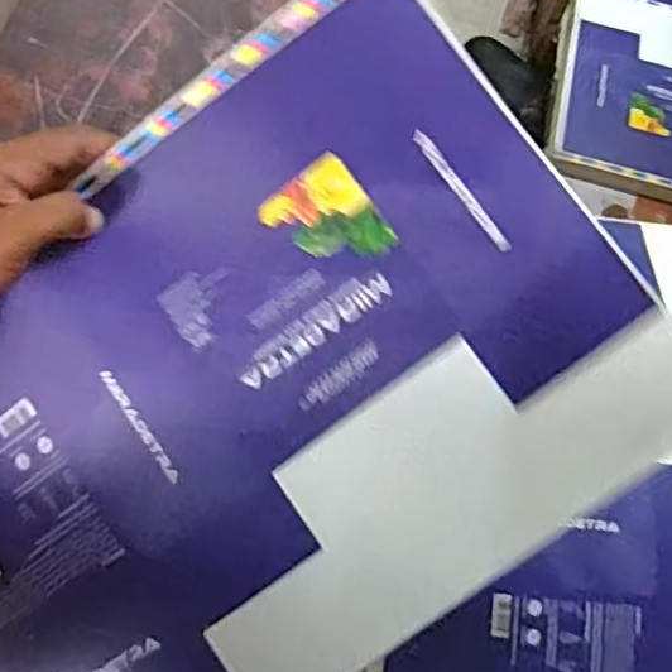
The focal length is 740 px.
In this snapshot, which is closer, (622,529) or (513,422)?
(513,422)

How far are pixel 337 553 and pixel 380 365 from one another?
9.8 centimetres

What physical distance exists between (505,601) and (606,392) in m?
0.198

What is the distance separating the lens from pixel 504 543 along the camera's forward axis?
395mm

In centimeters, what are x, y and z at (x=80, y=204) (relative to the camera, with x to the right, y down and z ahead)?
(-13.2, -6.8, 36.5)

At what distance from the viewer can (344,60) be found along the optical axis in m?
0.361

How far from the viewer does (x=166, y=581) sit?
0.412 metres

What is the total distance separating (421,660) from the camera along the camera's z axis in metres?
0.507

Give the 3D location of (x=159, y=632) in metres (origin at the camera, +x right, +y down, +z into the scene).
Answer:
(-0.096, 0.154, 0.421)

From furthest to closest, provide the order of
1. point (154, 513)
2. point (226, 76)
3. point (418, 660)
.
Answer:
point (418, 660), point (154, 513), point (226, 76)

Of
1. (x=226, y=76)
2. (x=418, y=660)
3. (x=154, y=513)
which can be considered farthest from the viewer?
(x=418, y=660)

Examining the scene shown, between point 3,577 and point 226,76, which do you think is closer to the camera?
point 226,76

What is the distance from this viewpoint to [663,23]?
3.258ft

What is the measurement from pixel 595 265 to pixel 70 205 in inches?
10.50

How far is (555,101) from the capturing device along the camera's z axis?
979mm

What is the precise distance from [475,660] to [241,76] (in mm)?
390

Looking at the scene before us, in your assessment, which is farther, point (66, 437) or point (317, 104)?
point (66, 437)

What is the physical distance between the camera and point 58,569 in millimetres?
427

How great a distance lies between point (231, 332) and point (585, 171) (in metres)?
0.690

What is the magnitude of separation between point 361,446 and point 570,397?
10.7 centimetres

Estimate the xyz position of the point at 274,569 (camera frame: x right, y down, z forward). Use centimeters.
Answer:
(-3.3, 11.7, 40.5)

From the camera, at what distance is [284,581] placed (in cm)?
40.6

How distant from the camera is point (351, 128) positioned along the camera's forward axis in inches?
14.63
